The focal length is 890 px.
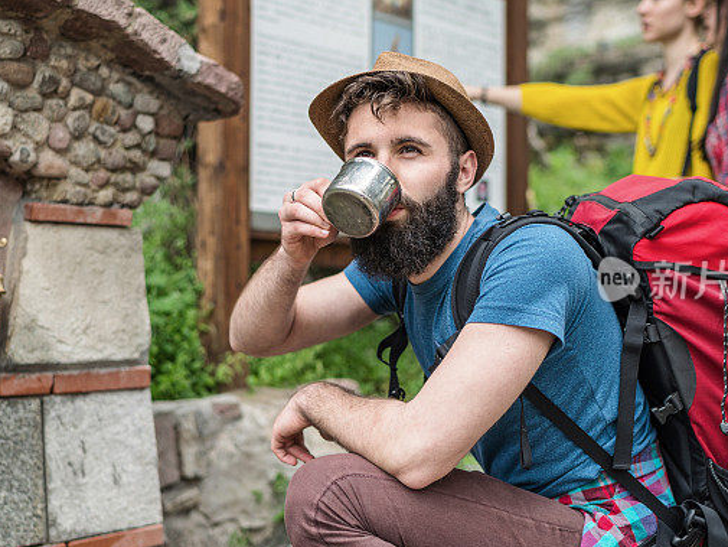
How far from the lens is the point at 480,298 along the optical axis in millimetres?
2070

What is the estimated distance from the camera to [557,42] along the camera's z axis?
1260 centimetres

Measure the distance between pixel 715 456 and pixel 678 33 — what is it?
2.40m

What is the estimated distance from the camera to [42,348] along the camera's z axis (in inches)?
123

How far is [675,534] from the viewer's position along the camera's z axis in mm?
2197

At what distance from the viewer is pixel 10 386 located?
304 cm

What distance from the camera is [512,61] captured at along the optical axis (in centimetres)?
605

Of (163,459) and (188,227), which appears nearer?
(163,459)

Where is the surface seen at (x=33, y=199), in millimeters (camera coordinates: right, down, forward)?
(-1192, -265, 3201)

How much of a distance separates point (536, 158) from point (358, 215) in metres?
9.02

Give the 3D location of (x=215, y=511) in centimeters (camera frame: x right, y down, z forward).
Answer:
(-68, 110, 410)

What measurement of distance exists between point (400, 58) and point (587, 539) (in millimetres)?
1300

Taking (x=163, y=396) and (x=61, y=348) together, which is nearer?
(x=61, y=348)

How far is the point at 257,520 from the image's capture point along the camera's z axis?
13.8 ft

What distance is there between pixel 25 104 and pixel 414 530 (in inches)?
80.6

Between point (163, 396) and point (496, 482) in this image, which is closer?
point (496, 482)

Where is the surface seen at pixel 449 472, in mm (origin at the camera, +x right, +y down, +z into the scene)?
(204, 477, 2150)

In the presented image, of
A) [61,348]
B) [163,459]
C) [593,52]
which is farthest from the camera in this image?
[593,52]

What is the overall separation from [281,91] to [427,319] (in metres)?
2.53

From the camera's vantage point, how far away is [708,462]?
221 centimetres

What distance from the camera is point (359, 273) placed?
2706mm

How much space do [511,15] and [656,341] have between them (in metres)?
4.34

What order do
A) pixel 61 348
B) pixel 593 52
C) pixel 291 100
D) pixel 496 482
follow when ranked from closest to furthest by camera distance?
1. pixel 496 482
2. pixel 61 348
3. pixel 291 100
4. pixel 593 52
